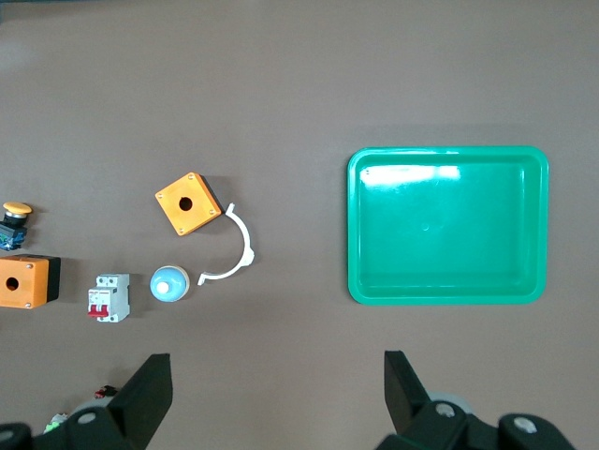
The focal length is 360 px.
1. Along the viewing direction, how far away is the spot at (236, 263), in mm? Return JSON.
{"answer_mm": 640}
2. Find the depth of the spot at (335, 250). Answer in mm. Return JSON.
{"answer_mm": 635}
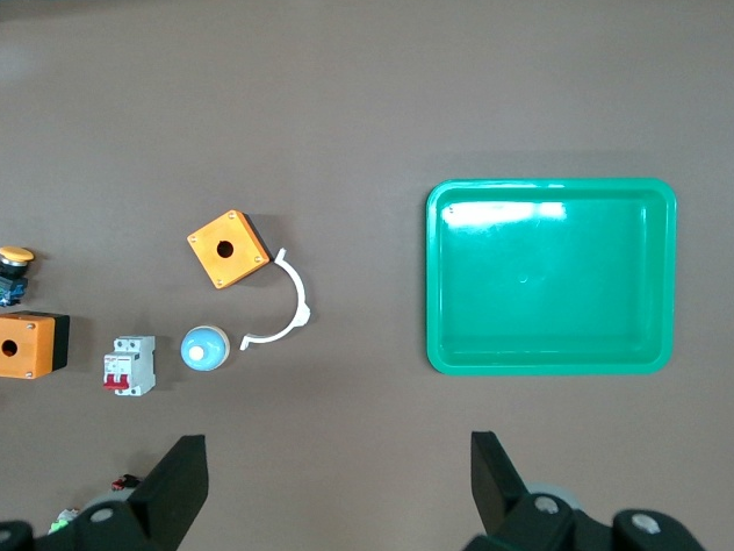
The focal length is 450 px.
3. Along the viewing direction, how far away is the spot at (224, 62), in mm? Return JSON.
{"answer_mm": 617}
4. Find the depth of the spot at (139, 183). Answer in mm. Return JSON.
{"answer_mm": 631}
